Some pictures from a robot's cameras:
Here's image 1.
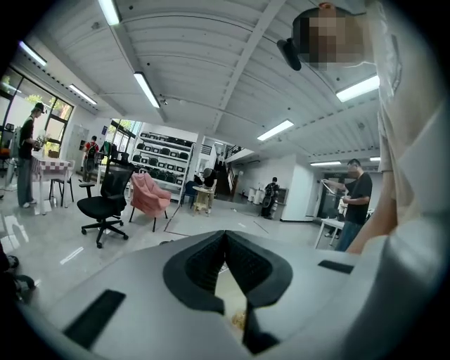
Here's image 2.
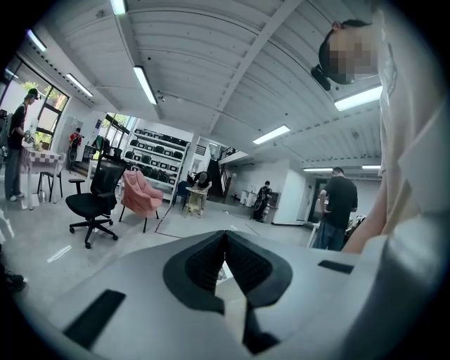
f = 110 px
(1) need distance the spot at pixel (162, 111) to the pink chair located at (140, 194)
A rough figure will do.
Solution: Approx. 3.0 m.
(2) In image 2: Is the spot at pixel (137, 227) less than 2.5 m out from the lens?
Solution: Yes.
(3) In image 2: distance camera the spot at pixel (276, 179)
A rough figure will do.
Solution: Approx. 4.3 m.
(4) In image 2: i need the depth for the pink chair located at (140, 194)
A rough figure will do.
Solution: Approx. 1.3 m.
